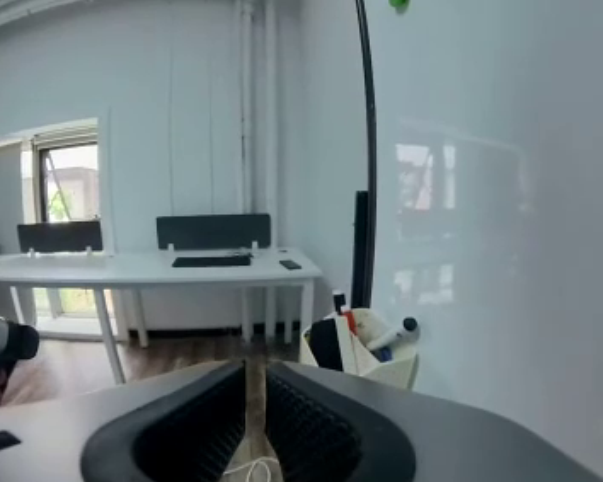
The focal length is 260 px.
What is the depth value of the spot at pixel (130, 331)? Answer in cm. Close to 171.7 centimetres.
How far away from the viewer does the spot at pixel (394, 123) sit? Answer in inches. 11.0 inches from the camera.
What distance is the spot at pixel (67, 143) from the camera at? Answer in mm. The spot at pixel (67, 143) sits about 1543 millimetres away.
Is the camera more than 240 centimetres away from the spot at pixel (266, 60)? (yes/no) No.
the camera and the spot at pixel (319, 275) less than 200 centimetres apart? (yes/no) Yes.
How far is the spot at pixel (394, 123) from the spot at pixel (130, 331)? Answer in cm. Close to 221.7 centimetres.
